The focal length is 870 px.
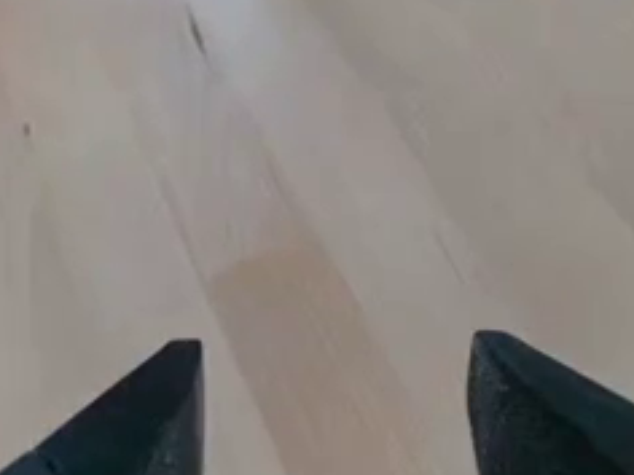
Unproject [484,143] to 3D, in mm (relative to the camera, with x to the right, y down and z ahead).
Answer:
(64, -36, 340)

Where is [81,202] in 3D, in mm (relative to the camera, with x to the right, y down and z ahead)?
(-99, -15, 361)

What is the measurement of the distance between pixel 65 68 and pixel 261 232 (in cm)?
14.6

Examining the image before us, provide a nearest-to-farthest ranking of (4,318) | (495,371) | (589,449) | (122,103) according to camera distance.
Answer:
(589,449)
(495,371)
(4,318)
(122,103)

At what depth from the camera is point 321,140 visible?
1.165 ft

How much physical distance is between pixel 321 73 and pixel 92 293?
134 mm

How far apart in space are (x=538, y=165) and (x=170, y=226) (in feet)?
0.470

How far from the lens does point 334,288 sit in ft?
1.040

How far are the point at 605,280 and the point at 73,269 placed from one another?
19.9 centimetres

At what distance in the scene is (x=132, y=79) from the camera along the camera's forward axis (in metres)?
0.396

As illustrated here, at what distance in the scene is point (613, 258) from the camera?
30.4 cm

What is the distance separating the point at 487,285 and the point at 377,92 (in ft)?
0.333

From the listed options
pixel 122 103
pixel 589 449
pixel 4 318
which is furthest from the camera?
pixel 122 103

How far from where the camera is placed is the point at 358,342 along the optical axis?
0.303 m

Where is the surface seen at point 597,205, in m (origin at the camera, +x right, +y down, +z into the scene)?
(0.099, -0.011, 0.316)

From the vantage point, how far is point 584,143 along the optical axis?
331 millimetres

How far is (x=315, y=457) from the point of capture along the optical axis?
284 mm

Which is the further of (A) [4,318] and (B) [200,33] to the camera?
(B) [200,33]

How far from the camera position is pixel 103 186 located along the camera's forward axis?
0.363 meters

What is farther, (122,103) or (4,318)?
(122,103)

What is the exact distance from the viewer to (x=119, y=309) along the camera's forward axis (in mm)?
329

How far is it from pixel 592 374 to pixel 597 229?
55 millimetres
